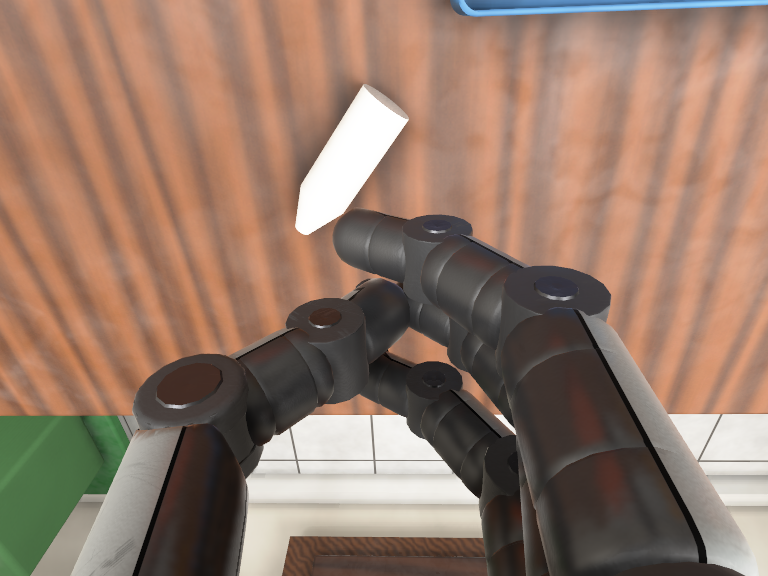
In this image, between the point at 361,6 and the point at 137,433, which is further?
the point at 361,6

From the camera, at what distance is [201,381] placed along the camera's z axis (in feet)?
0.298

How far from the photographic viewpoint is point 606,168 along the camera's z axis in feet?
1.075

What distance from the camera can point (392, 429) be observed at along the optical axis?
64.40 inches

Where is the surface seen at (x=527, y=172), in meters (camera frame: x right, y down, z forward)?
(0.105, -0.084, 0.331)

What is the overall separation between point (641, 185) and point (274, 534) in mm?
1737

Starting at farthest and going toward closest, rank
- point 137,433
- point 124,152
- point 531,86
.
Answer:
point 124,152
point 531,86
point 137,433

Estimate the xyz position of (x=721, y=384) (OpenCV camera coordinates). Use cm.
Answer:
(32.1, 9.2, 43.1)

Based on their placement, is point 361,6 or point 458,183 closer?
point 361,6

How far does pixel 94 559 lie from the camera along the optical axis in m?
0.062

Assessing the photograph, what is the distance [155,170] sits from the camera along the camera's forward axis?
13.32 inches

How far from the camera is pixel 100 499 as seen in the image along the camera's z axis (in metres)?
1.776

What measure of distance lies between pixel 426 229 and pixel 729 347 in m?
0.435

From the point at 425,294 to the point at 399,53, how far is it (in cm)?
24.6

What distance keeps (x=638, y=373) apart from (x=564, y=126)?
0.295m

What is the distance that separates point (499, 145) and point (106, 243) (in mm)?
320

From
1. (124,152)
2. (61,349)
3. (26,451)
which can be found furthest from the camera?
(26,451)

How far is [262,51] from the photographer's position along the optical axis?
0.967ft

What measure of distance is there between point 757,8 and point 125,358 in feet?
1.821

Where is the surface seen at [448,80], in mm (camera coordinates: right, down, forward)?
(43, -138, 300)

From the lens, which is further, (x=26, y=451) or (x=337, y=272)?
(x=26, y=451)

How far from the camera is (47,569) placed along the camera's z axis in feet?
5.152

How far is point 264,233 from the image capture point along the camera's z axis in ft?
1.190
